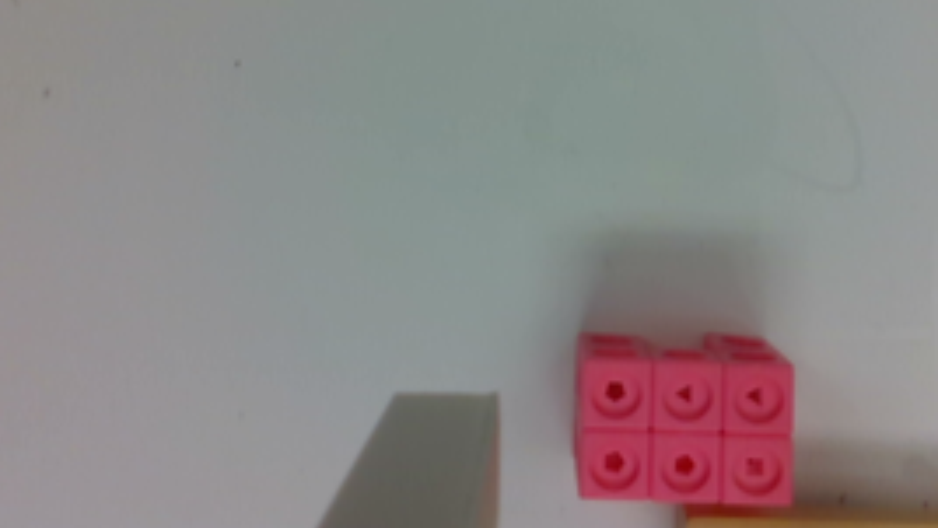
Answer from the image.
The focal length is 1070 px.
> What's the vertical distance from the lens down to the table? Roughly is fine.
33 cm
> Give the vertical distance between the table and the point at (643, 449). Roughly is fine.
4 cm
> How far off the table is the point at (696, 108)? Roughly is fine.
0 cm
